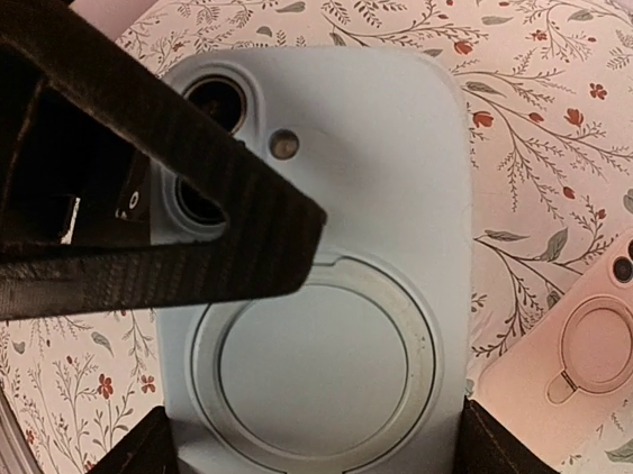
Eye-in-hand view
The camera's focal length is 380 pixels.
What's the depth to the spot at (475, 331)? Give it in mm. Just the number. 208
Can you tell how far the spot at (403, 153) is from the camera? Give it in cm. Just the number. 7.9
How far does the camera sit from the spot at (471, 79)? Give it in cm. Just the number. 26.1
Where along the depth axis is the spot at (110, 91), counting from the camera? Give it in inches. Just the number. 2.0
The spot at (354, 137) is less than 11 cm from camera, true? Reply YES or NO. YES.
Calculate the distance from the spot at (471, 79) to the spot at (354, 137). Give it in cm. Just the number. 23.6
